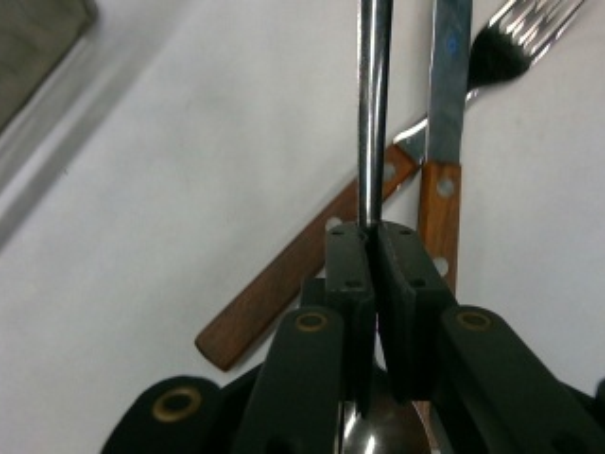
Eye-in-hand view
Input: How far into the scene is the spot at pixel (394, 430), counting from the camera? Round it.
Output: 0.08 m, roughly.
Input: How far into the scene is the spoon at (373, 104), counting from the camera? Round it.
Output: 0.08 m, roughly.
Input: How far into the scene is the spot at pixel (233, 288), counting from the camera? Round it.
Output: 0.15 m, roughly.
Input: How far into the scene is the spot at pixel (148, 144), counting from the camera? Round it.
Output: 0.16 m, roughly.
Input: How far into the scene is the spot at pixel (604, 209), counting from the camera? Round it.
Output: 0.15 m, roughly.
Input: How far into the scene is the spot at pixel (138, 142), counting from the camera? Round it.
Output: 0.16 m, roughly.
